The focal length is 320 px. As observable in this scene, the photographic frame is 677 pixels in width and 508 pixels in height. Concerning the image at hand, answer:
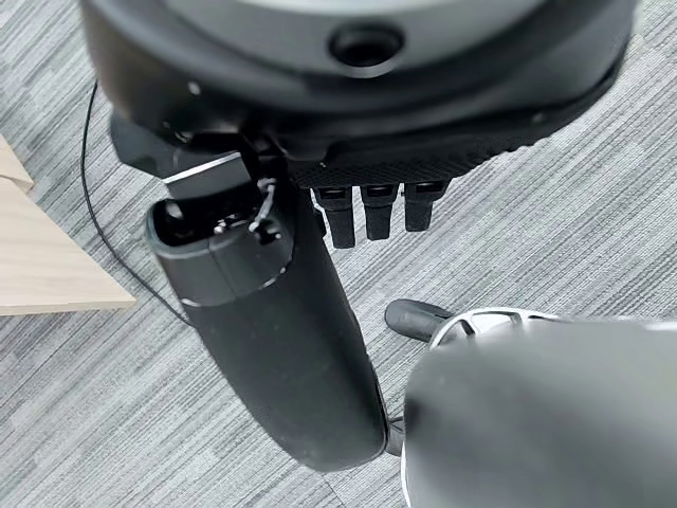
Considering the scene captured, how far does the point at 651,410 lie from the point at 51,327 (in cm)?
91.9

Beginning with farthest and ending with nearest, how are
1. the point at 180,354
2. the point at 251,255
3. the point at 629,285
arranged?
the point at 180,354 > the point at 629,285 > the point at 251,255

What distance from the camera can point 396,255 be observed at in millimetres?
560

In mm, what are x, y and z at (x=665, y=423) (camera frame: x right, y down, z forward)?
(77, 38, 74)

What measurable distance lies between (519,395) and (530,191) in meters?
0.528

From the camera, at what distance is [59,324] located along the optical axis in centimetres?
67.6

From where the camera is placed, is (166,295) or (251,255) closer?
(251,255)

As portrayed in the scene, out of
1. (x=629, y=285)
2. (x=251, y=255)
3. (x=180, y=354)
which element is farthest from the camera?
(x=180, y=354)

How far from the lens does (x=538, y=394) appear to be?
0.096 m

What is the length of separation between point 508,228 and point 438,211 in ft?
0.379

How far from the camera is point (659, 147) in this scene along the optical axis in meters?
0.501

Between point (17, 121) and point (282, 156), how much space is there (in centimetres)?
100.5

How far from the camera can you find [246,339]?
0.068 m

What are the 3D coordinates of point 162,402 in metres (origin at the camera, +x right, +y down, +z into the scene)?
(-0.339, 0.269, 0.621)

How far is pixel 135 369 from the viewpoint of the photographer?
2.083 feet

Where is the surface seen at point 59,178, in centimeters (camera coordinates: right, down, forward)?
(-59.1, -18.3, 68.0)

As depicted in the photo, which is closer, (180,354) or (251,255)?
(251,255)

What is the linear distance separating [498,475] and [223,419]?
2.029 ft

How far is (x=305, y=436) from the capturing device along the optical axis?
3.35 inches

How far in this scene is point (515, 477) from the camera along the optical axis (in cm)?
8.0

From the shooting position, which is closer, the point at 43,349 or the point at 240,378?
the point at 240,378

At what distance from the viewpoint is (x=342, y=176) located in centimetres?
7.3
